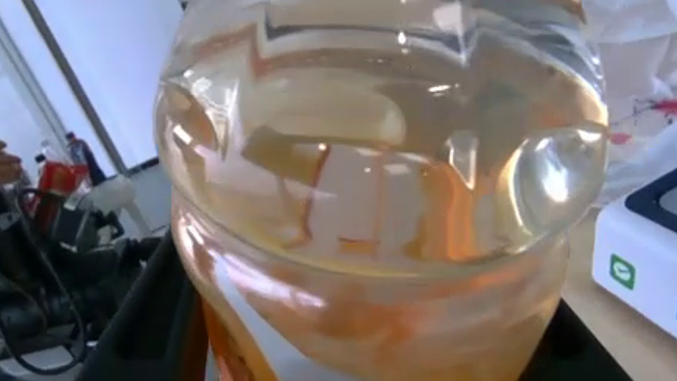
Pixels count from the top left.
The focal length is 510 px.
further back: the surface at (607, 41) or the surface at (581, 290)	the surface at (607, 41)
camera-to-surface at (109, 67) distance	292.4 cm
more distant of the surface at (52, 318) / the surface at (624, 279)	the surface at (52, 318)
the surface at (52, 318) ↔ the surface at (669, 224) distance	51.7 cm
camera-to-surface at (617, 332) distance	31.5 cm
